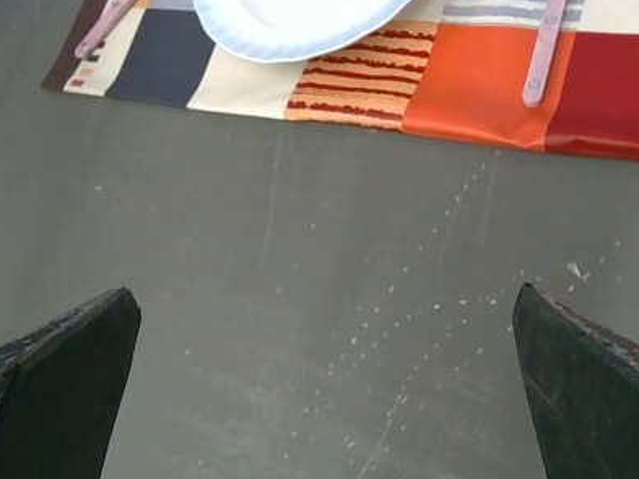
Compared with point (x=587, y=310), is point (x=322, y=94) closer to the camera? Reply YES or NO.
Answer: NO
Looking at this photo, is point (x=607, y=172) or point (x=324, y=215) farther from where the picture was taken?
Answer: point (x=324, y=215)
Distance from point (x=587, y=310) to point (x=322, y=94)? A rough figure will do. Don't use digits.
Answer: two hundred twenty-five millimetres
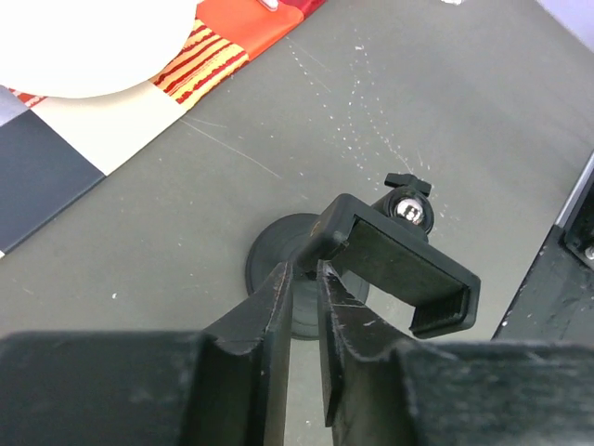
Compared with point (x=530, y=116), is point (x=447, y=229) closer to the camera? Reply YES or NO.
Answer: YES
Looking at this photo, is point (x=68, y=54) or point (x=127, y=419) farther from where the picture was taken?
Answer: point (x=68, y=54)
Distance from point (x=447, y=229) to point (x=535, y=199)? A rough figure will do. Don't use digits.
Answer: one hundred thirty-seven millimetres
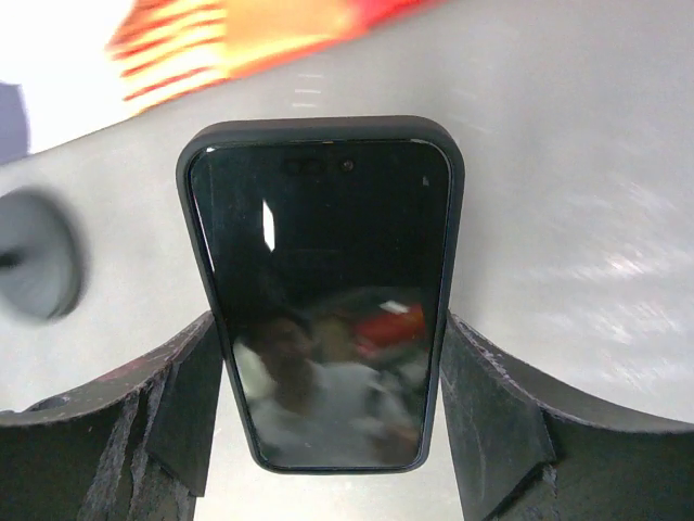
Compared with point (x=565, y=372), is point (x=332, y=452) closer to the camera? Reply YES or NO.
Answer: YES
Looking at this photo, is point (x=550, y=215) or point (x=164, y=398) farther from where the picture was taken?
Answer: point (x=550, y=215)
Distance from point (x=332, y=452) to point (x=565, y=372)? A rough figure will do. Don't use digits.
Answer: one hundred thirty-four millimetres
